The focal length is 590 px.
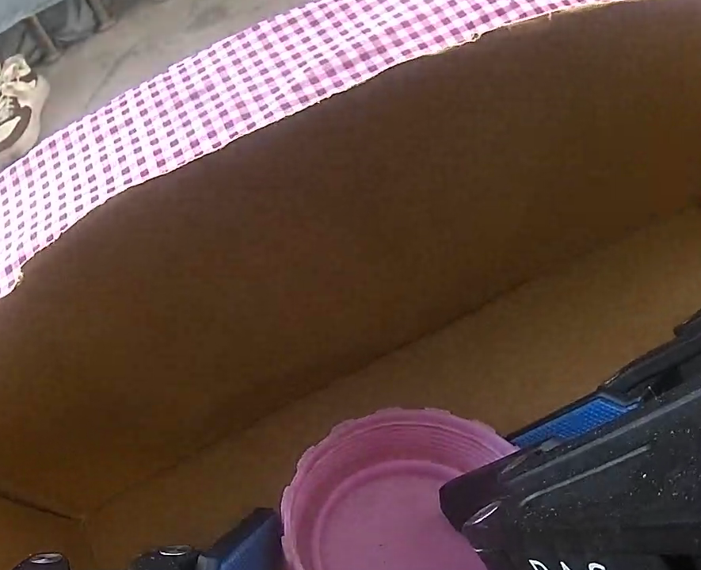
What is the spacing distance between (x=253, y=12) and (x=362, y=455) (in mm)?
1149

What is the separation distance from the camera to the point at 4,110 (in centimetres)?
100.0

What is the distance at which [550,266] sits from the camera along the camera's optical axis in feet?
0.613

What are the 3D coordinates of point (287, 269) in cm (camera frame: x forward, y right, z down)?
(13.4, -1.4, -0.4)

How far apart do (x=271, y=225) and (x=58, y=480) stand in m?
0.103

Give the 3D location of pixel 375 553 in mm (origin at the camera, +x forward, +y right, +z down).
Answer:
(134, 5, 65)

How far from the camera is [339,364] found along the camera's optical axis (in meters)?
0.176

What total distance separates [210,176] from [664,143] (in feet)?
0.425

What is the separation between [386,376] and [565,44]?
0.110 m

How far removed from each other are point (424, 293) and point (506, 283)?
0.032 m

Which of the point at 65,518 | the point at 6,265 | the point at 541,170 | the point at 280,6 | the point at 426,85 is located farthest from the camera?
the point at 280,6

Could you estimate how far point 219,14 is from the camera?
112.4 centimetres

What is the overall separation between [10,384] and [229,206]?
2.54 inches

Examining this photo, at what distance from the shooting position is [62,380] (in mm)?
126

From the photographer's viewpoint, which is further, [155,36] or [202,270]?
[155,36]

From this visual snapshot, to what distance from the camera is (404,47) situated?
0.269 m

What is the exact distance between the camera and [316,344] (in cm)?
16.3

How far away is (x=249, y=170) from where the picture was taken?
0.108 metres

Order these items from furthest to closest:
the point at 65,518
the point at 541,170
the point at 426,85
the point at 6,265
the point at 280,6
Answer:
the point at 280,6 → the point at 6,265 → the point at 65,518 → the point at 541,170 → the point at 426,85

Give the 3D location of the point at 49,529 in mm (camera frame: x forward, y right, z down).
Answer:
(155, -95, 70)

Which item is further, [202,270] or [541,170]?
[541,170]

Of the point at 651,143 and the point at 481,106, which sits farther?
the point at 651,143

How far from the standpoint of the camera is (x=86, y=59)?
3.742ft
